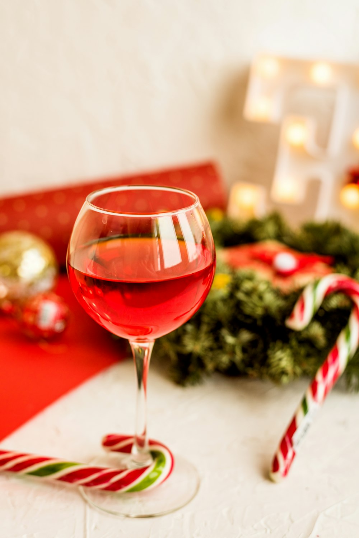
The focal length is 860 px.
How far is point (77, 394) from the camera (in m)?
0.655
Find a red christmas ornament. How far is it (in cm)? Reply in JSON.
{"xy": [44, 316], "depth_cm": 72.1}
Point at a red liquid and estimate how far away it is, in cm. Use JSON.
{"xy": [141, 284], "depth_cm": 49.1}
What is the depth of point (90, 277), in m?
0.499
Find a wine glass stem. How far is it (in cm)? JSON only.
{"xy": [141, 403], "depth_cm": 55.5}
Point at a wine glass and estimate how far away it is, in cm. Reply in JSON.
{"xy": [142, 303], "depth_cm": 49.6}
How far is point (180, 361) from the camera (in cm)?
68.2
